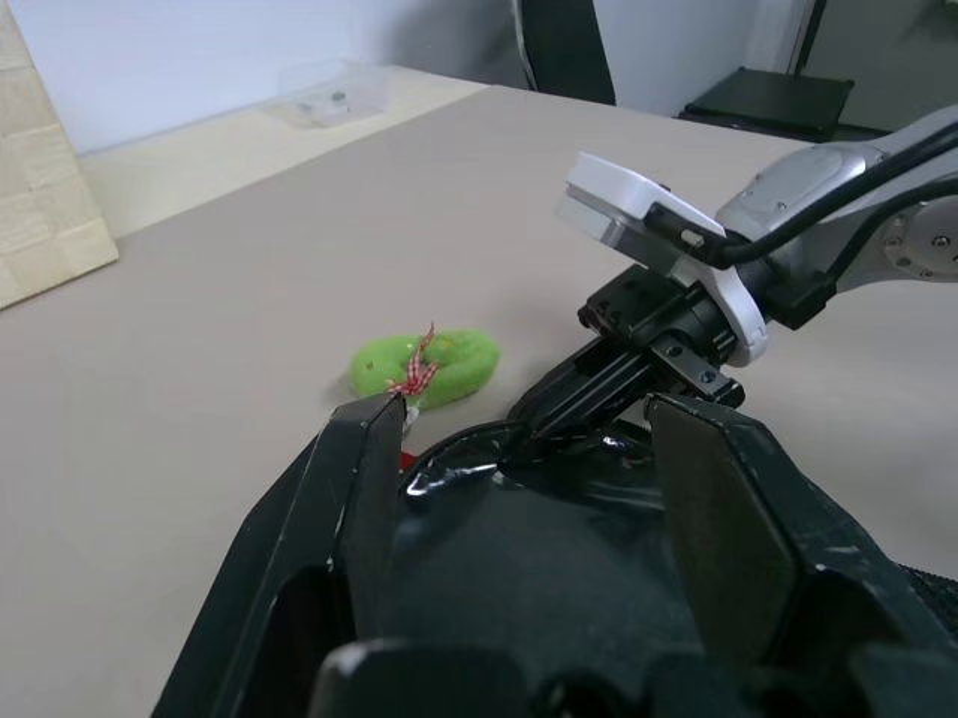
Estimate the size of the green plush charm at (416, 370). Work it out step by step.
Real span ≈ 7.8 cm
Opposite edges: (350, 385), (498, 353)
Span in the image = sqrt((498 - 350)^2 + (385 - 353)^2) = 151 px
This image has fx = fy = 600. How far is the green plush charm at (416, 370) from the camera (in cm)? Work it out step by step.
Depth = focal length * real span / span in the image = 600 * 7.8 / 151 = 31.0 cm
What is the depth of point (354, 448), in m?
0.076
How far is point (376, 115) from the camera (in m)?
0.740
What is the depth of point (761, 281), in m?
0.243
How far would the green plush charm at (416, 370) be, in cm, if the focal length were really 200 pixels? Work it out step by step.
Depth = focal length * real span / span in the image = 200 * 7.8 / 151 = 10.3 cm
